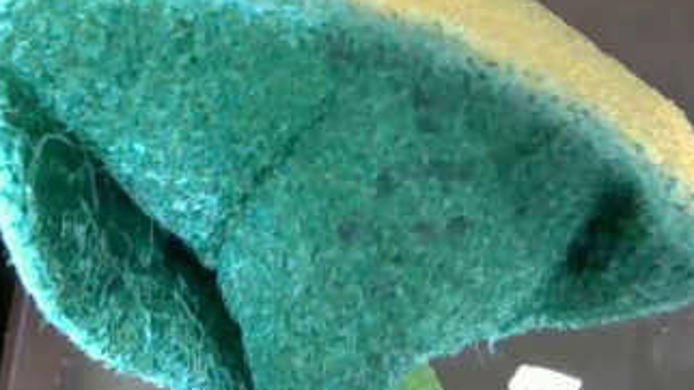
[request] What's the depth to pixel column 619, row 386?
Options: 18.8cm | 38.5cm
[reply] 18.8cm
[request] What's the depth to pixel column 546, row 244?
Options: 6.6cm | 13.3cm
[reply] 6.6cm
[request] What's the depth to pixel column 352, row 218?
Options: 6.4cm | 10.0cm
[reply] 6.4cm
